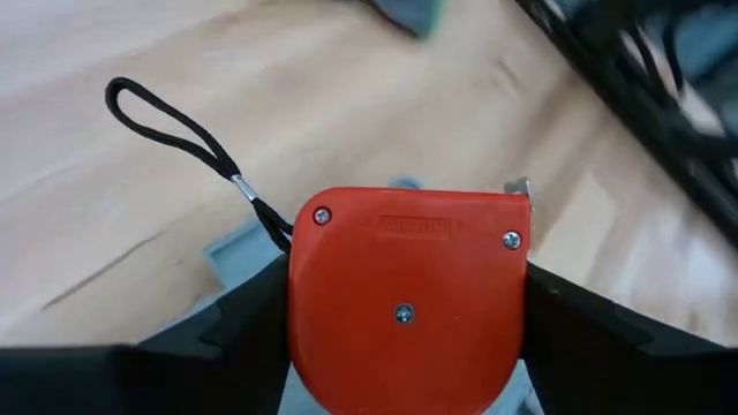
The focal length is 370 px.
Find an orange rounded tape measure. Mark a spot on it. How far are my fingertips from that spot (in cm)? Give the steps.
Where the fingertips would meet: pixel (406, 276), depth ~ 11.0 cm
Orange rounded tape measure: pixel (406, 288), depth ~ 8.6 cm
Forward = object depth - fingertip depth = 8.6 - 11.0 = -2.4 cm
Right of the fingertips ~ -0.2 cm
Down from the fingertips ~ -0.1 cm
Total distance = sqrt(forward**2 + right**2 + down**2) = sqrt((-2.4)**2 + (-0.2)**2 + (-0.1)**2) = 2.4 cm
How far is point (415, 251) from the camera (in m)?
0.088
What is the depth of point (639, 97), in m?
0.384
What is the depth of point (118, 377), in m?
0.037
